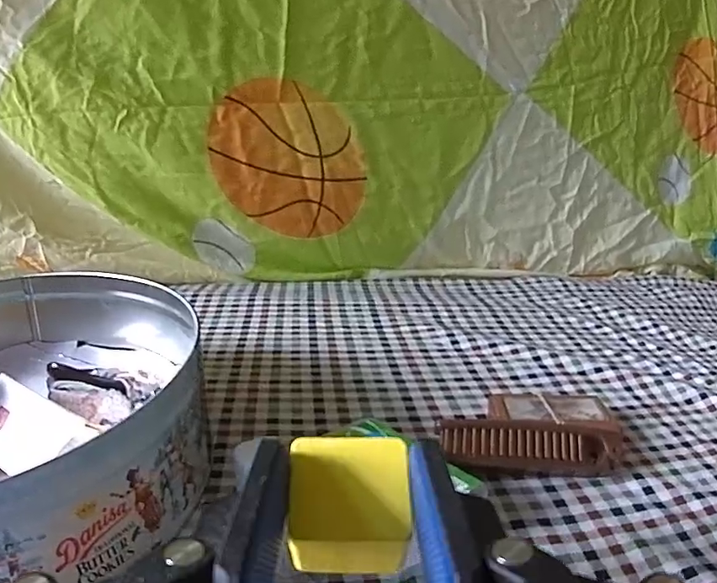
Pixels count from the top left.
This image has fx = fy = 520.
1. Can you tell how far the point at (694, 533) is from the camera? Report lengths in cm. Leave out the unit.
18.7
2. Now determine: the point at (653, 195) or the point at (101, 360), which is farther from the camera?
point at (653, 195)
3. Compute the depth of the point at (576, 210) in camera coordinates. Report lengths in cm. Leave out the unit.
55.6
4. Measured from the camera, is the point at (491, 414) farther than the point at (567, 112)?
No
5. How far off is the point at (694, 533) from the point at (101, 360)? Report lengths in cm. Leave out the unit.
37.6
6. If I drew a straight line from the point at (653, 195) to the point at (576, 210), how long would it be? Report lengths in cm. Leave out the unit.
12.3
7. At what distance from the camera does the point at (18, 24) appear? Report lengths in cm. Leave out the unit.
36.9
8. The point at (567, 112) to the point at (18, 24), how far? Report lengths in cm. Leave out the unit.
58.0
